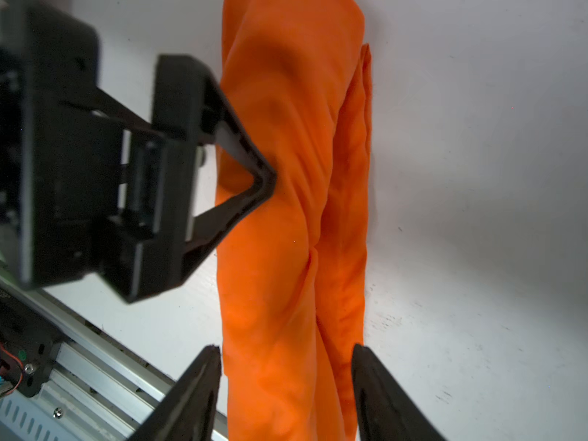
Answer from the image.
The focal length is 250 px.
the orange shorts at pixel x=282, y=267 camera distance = 0.130 m
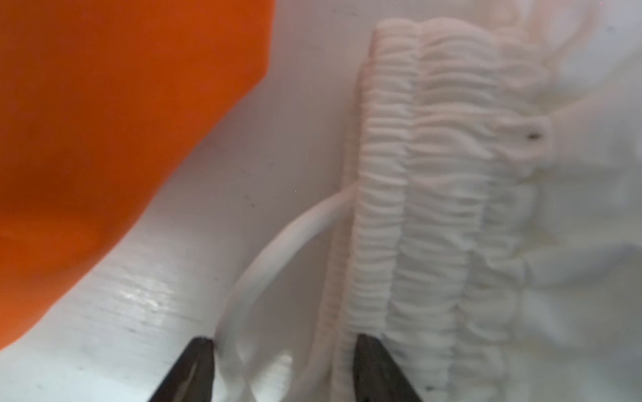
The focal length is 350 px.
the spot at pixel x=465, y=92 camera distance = 0.091 m
